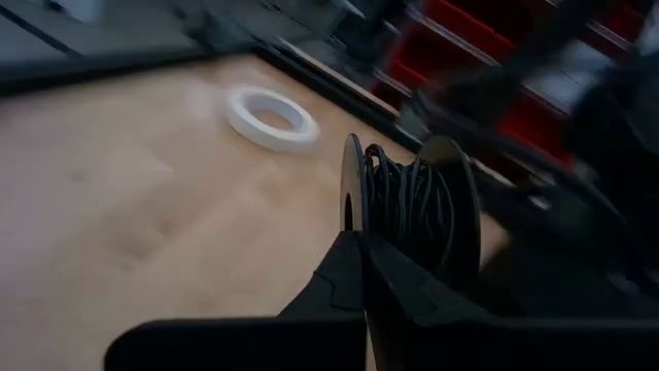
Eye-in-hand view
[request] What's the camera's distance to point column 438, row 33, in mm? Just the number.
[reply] 1591
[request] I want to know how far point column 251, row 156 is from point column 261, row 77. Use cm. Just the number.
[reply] 21.8
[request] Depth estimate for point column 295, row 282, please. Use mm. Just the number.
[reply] 249
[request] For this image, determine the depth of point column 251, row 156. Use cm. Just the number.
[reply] 34.6
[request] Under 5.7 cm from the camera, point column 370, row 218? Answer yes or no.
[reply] no
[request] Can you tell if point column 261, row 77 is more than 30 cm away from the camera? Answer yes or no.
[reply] yes
